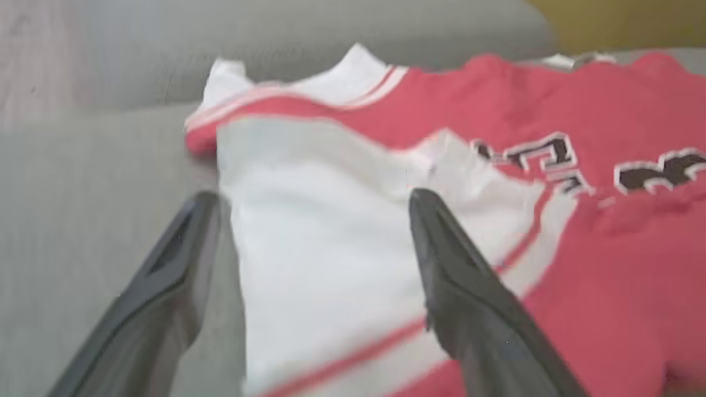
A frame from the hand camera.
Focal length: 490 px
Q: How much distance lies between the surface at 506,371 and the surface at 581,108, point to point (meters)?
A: 0.272 meters
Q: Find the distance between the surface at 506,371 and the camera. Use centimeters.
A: 7.0 centimeters
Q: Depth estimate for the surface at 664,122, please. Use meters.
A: 0.301 meters
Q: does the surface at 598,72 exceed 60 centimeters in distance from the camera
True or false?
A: false
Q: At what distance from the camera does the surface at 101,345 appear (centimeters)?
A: 6.8 centimeters
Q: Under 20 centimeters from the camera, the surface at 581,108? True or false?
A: false
